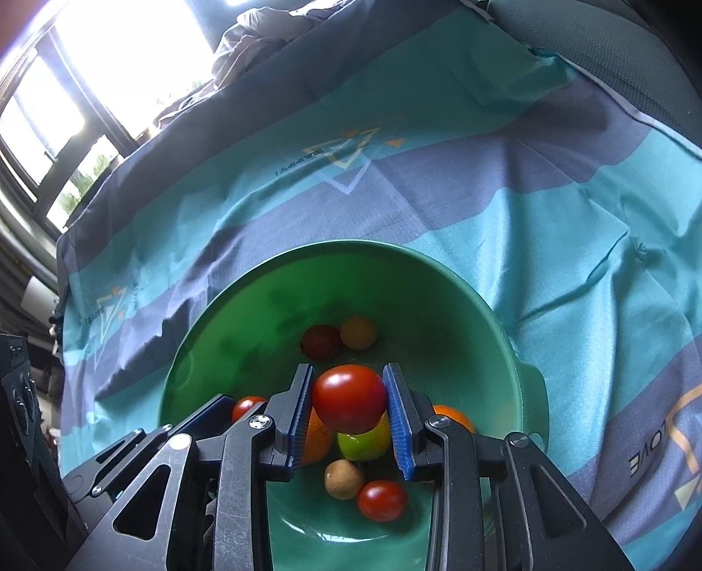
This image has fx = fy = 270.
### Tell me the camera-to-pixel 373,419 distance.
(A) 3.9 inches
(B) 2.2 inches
A

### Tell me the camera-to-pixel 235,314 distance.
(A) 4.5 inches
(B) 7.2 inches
B

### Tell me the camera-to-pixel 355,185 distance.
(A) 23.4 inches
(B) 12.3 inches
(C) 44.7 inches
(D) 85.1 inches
B

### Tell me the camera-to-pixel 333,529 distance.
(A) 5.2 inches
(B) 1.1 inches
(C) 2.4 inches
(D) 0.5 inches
A

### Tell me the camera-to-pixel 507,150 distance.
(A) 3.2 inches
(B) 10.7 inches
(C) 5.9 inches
B

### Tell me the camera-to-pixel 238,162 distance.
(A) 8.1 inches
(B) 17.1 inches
B

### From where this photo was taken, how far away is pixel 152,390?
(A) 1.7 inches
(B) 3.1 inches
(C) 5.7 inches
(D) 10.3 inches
D

